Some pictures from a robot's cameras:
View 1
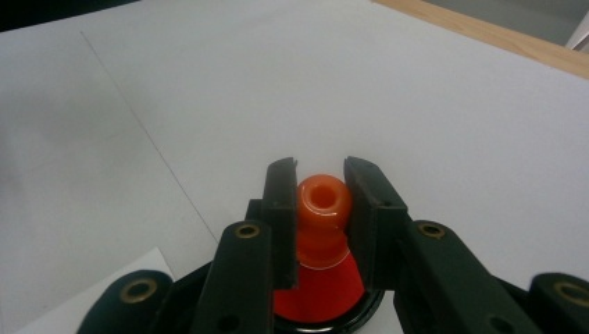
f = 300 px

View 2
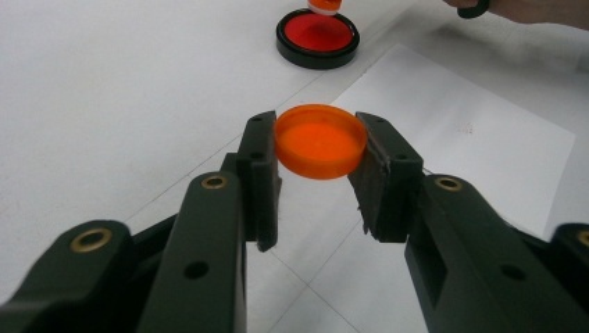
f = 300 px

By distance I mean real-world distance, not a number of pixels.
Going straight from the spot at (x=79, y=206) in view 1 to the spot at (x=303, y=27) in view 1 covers 258 mm.
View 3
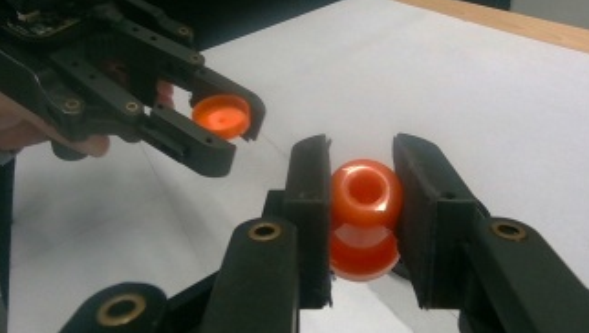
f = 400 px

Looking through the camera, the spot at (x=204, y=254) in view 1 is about 148 mm away.
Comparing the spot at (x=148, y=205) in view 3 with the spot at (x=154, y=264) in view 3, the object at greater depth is the spot at (x=148, y=205) in view 3.
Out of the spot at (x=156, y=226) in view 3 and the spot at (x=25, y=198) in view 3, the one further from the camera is the spot at (x=25, y=198) in view 3.
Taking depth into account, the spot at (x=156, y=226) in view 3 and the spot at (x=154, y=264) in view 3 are 35 mm apart.
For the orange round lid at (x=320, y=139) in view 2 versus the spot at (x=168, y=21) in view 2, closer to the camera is the orange round lid at (x=320, y=139) in view 2.
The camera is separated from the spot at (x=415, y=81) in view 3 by 372 mm.
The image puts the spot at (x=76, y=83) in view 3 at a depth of 177 mm.
